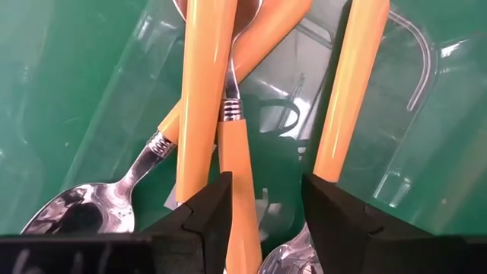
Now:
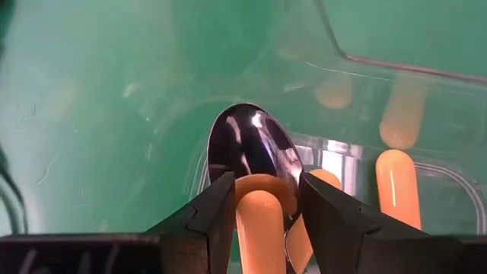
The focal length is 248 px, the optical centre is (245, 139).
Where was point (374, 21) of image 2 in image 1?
out of view
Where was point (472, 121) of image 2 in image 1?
out of view
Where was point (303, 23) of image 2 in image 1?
out of view
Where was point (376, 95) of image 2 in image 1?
out of view
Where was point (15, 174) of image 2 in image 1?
out of view
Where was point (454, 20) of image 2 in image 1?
out of view
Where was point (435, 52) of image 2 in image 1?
out of view
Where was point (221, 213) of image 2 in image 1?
on the gripper
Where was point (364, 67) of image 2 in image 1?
out of view
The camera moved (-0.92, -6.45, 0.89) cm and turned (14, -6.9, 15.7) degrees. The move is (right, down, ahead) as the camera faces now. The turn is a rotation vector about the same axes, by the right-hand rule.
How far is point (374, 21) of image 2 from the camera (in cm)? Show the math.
Same point in image 1: out of view, so can't triangulate
Depth ≈ 13.5 cm
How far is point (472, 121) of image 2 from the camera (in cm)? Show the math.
Same point in image 1: out of view, so can't triangulate
Depth ≈ 12.3 cm
